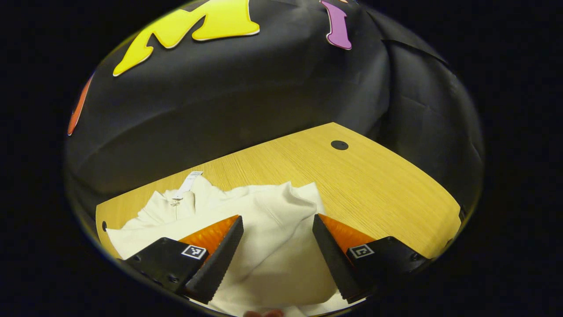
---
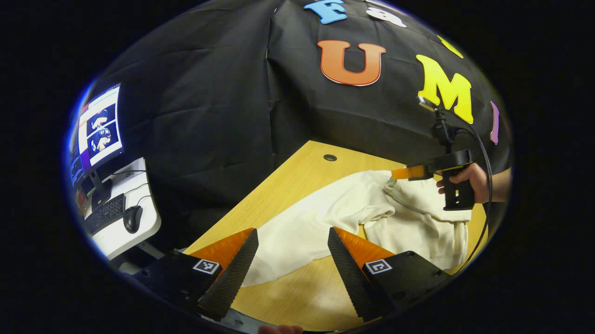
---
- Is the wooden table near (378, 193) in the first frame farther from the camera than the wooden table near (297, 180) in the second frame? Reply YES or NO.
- NO
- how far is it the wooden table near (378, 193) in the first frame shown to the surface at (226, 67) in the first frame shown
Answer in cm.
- about 42.8 cm
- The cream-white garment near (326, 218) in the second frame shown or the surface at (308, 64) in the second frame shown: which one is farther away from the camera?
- the surface at (308, 64) in the second frame shown
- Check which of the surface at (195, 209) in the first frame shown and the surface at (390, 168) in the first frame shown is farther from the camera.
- the surface at (390, 168) in the first frame shown
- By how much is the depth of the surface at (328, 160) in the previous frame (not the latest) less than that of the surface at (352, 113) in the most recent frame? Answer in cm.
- 25.3 cm
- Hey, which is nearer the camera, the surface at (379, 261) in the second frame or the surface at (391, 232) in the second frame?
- the surface at (379, 261) in the second frame
